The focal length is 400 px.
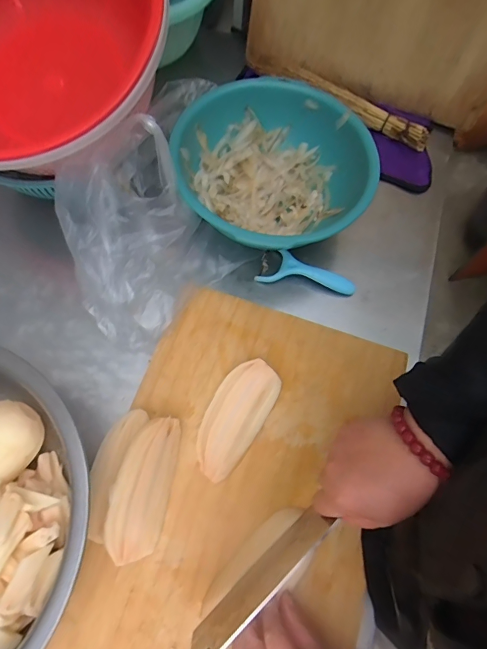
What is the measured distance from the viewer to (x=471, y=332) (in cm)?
31.0

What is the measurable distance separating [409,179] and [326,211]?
179 millimetres

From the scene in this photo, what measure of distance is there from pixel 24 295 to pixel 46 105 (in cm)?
26.9

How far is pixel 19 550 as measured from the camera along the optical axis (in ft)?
1.323

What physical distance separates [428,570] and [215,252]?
0.425 metres

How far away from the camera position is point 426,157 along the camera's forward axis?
685 mm

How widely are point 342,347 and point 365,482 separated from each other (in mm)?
236

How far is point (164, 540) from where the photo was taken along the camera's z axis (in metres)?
0.447

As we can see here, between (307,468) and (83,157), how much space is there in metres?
0.446

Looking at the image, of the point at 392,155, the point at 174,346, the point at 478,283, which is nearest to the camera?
the point at 174,346

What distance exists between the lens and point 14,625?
0.381 metres

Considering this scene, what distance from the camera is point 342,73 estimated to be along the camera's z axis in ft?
2.397

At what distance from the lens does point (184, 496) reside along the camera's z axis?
46.4 cm

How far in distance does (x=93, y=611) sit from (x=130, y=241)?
16.00 inches

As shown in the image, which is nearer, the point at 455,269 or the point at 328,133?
the point at 328,133

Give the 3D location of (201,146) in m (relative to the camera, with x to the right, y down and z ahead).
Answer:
(-0.063, -0.268, 0.596)

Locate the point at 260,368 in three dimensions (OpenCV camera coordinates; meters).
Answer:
(0.021, 0.055, 0.493)

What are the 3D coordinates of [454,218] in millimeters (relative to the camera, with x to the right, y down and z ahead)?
(820, -415, 1540)

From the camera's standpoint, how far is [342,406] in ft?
1.641

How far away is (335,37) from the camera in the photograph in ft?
2.219

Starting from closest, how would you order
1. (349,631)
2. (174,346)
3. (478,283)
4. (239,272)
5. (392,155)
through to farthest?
(349,631), (174,346), (239,272), (392,155), (478,283)

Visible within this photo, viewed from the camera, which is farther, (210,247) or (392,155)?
(392,155)

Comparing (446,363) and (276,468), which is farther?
(276,468)
